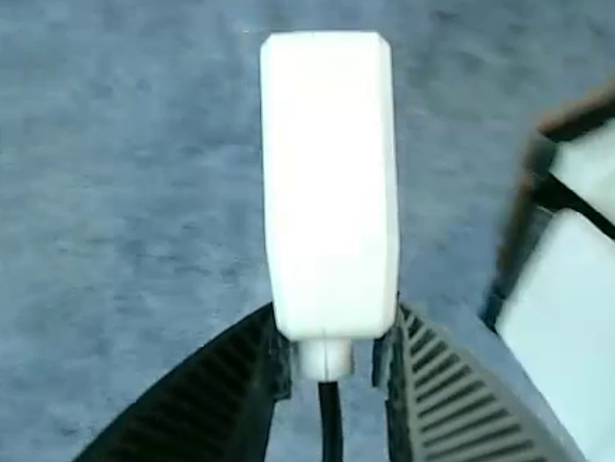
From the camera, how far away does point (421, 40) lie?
0.503 ft

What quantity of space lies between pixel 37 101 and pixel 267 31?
0.052 meters

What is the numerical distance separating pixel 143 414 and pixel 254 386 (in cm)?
1.9

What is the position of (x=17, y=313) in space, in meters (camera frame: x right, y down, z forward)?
(-0.074, 0.021, 0.166)

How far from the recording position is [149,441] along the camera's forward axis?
9.2cm

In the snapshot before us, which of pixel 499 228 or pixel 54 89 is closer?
pixel 54 89

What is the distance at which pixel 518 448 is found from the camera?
89mm

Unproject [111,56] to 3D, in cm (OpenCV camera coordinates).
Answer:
(-4.2, -3.7, 13.8)

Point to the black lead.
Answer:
(327,447)

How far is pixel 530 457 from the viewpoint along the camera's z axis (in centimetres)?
8.7

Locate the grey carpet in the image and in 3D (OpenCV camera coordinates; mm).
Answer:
(59, 108), at (-54, -26, 141)

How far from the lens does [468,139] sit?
0.562 ft

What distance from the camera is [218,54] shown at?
143mm

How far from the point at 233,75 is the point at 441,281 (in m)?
0.092

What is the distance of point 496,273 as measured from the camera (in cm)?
20.0

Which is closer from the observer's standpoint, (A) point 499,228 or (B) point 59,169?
(B) point 59,169

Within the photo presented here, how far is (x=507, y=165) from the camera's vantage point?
0.179m

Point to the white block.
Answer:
(327, 186)

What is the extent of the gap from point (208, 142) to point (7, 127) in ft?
0.140

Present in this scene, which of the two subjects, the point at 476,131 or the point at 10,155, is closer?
the point at 10,155
